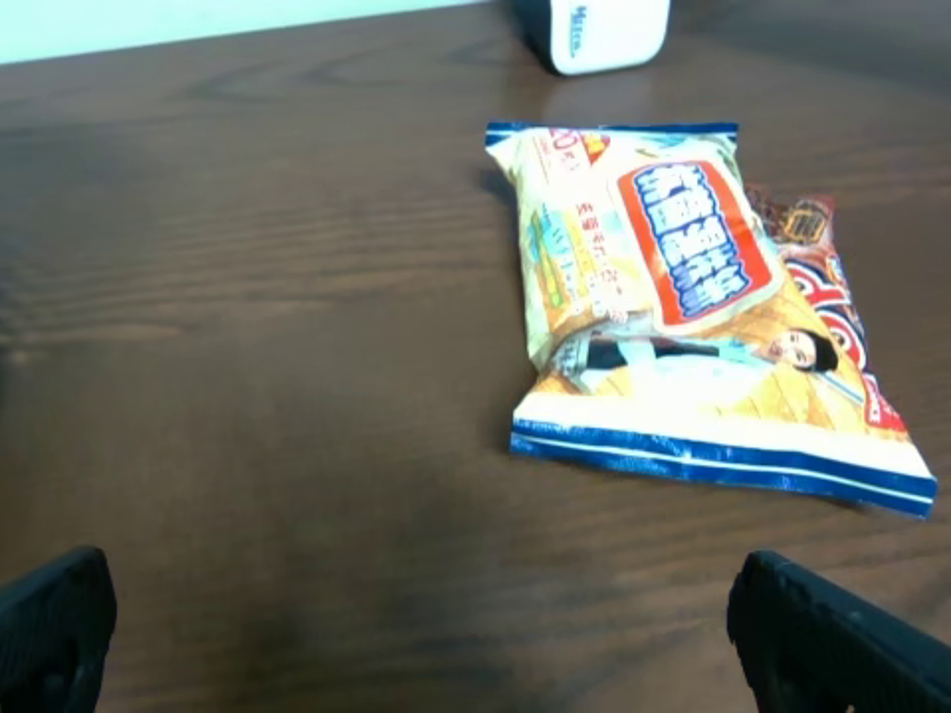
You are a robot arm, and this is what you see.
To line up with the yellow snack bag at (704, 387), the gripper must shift right.
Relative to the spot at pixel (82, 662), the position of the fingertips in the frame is higher.
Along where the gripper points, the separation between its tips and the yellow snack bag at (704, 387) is 113 mm.
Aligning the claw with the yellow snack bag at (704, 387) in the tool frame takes 94 mm right and 28 mm down.
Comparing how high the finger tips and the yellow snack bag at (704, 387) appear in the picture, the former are lower.
